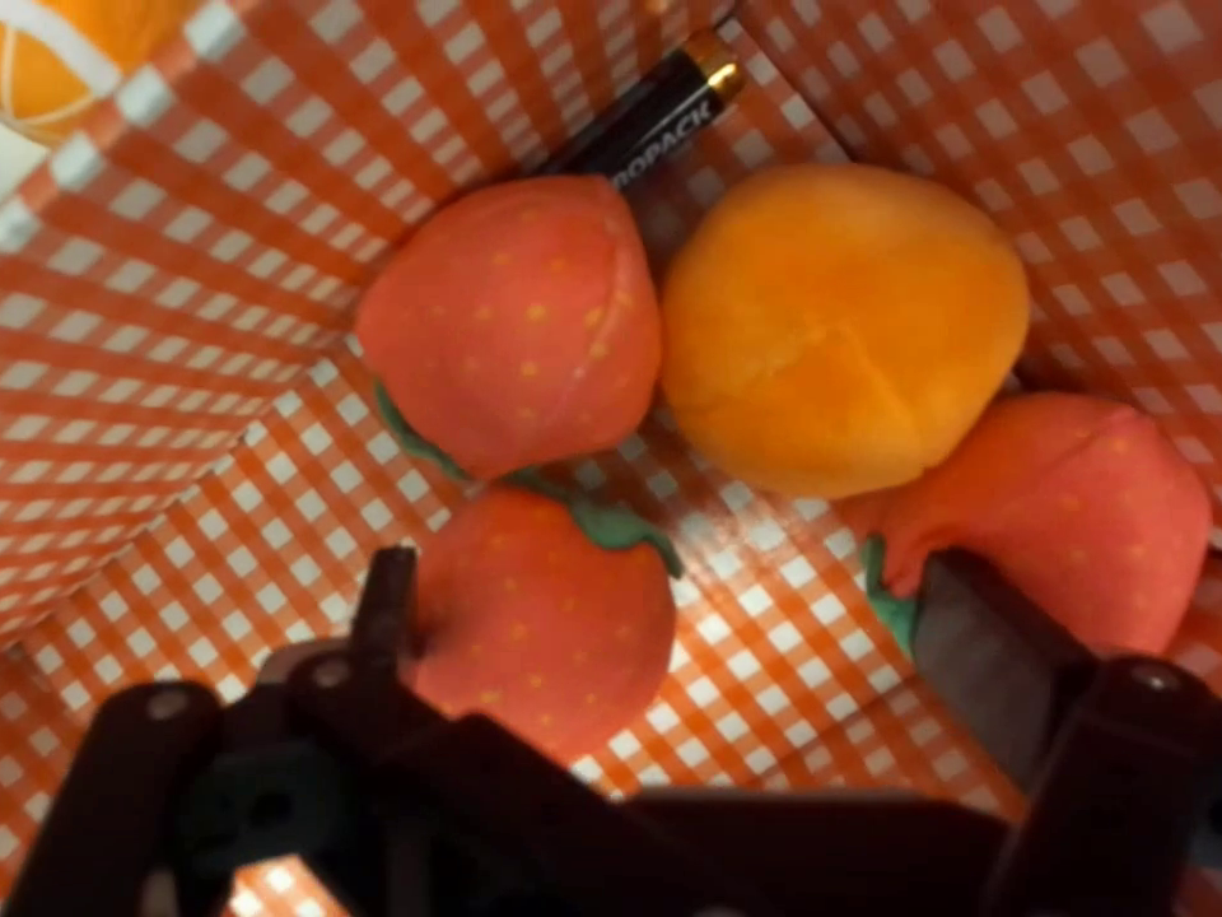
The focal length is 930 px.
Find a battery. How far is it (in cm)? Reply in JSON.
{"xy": [665, 116], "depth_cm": 17.0}
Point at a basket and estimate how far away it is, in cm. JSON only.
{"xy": [85, 420], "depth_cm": 15.0}
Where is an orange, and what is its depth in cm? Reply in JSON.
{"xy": [843, 333], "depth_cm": 14.1}
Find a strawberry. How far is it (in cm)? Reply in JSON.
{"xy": [550, 631], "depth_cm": 15.4}
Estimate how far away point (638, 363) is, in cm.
14.7
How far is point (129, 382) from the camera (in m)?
0.15
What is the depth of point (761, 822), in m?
0.09
